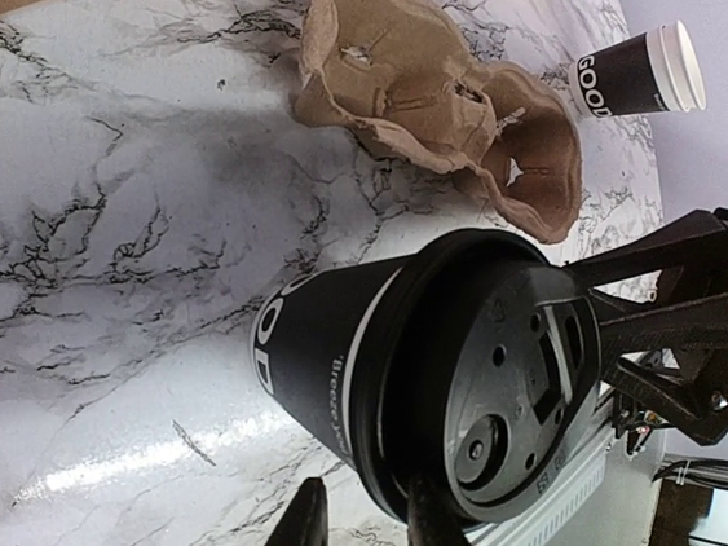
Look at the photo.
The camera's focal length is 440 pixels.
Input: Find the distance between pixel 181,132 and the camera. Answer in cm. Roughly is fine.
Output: 17
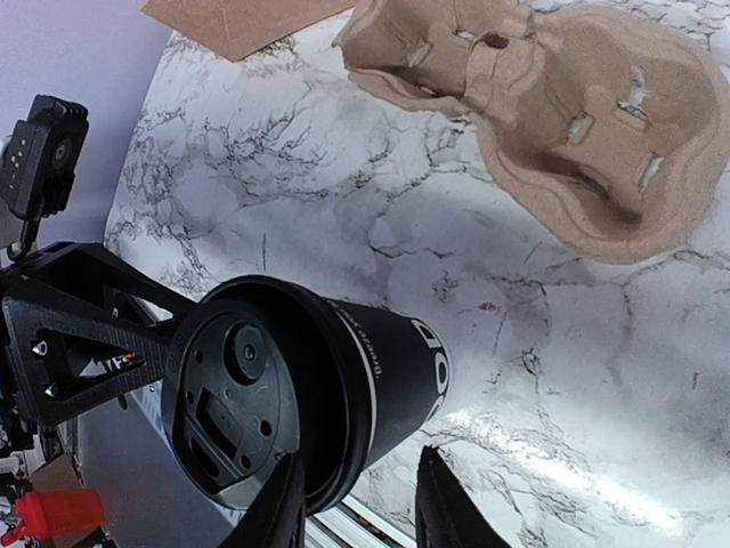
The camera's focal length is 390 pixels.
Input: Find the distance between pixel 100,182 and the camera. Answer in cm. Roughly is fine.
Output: 55
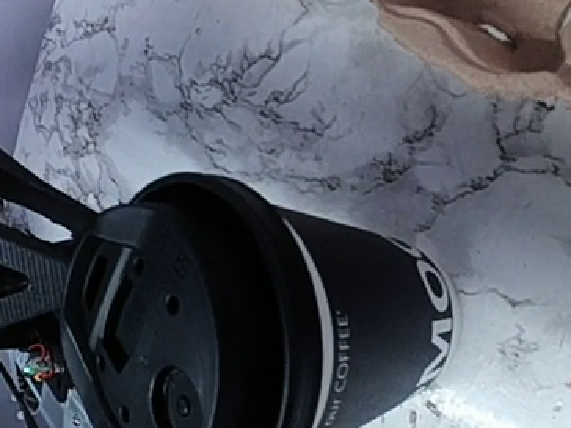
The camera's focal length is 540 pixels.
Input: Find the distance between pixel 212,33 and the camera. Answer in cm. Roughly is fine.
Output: 32
